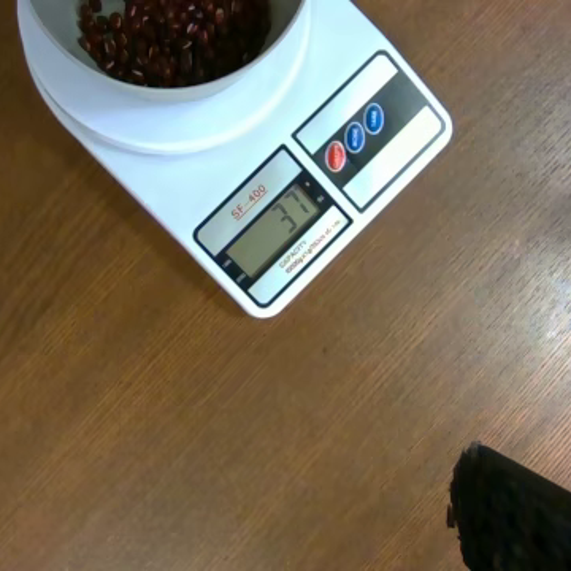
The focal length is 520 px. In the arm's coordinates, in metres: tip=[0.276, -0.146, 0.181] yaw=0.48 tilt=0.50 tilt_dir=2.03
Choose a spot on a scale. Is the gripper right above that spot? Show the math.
Scale: at (264, 167)
Where the gripper would land: (214, 361)
Error right in the image ≈ 0.025 m
Error up in the image ≈ 0.103 m
Image right, in the arm's axes = (cos(yaw), sin(yaw)) = (cos(0.48), sin(0.48)) = (0.887, 0.462)
Image up, in the arm's axes = (-sin(yaw), cos(yaw)) = (-0.462, 0.887)
Move = error right · image right + error up · image up = 0.025 · (0.887, 0.462) + 0.103 · (-0.462, 0.887) = (-0.025, 0.103) m
New position = tip + move = (0.276, -0.146) + (-0.025, 0.103) = (0.251, -0.043) m
Distance to move = √((-0.025)² + 0.103²) = 0.106 m
Lined up (within 0.02 m)? 0.106 ≥ 0.02, so no
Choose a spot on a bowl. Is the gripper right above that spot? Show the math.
Bowl: at (64, 42)
Where the gripper would land: (214, 361)
Error right in the image ≈ -0.067 m
Error up in the image ≈ 0.143 m
Image right, in the arm's axes = (cos(yaw), sin(yaw)) = (cos(0.48), sin(0.48)) = (0.887, 0.462)
Image up, in the arm's axes = (-sin(yaw), cos(yaw)) = (-0.462, 0.887)
Move = error right · image right + error up · image up = -0.067 · (0.887, 0.462) + 0.143 · (-0.462, 0.887) = (-0.125, 0.096) m
New position = tip + move = (0.276, -0.146) + (-0.125, 0.096) = (0.151, -0.050) m
Distance to move = √((-0.125)² + 0.096²) = 0.158 m
Lined up (within 0.02 m)? 0.158 ≥ 0.02, so no
